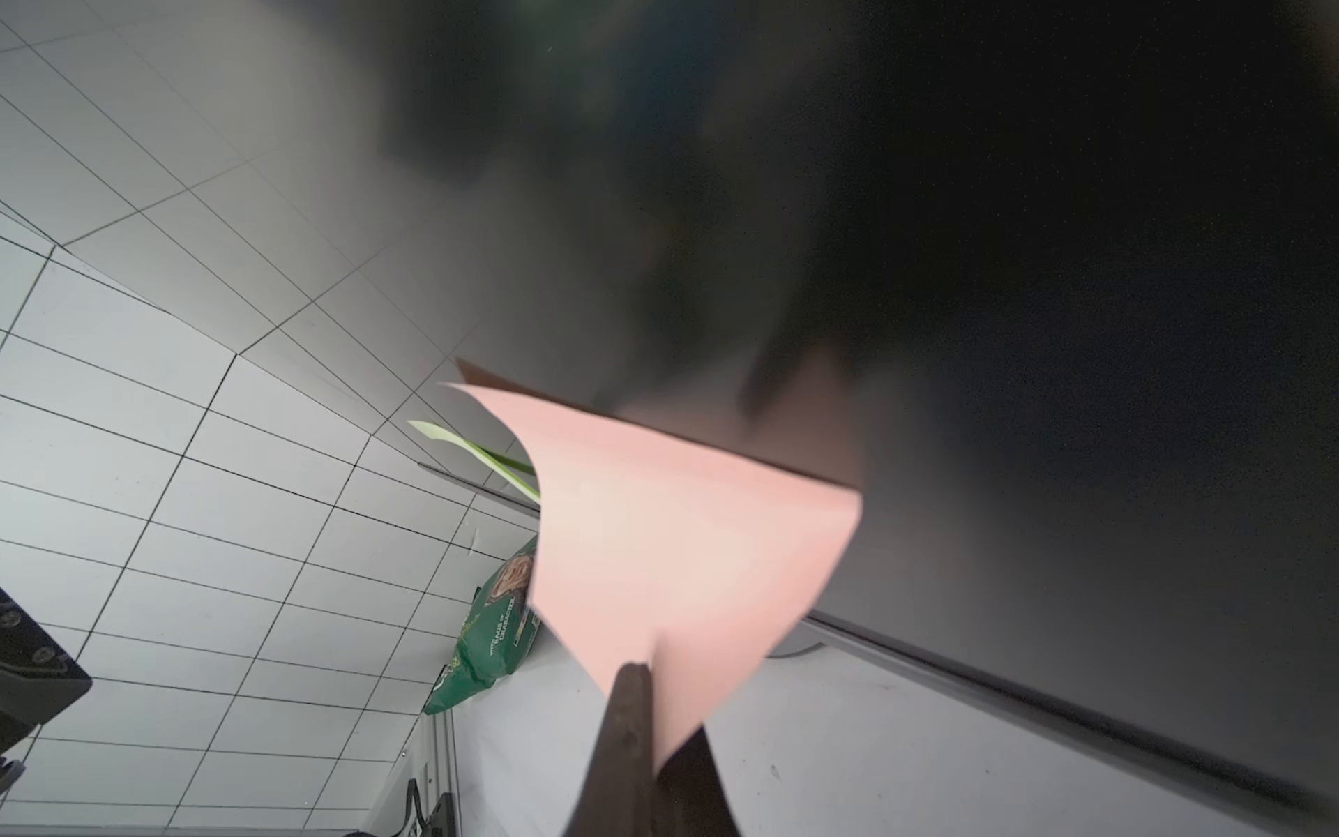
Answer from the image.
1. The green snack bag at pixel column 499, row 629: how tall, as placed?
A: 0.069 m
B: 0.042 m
A
